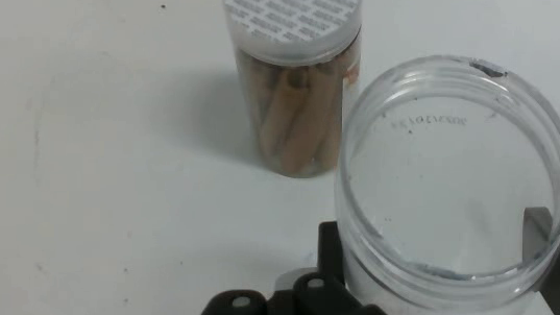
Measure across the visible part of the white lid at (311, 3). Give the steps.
Physical size ≈ 6.1 cm
Edge pixels: (223, 3), (361, 3)
Size in the image = 361 - 223 = 138 px
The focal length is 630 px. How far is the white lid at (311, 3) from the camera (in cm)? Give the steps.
Distance from the camera = focal length × physical size / size in the image = 630 × 6.1 / 138 = 27.8 cm
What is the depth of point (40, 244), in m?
0.354
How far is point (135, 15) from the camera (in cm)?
44.0
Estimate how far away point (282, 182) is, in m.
0.374
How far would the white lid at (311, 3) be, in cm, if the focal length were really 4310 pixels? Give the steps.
Distance from the camera = focal length × physical size / size in the image = 4310 × 6.1 / 138 = 190.5 cm
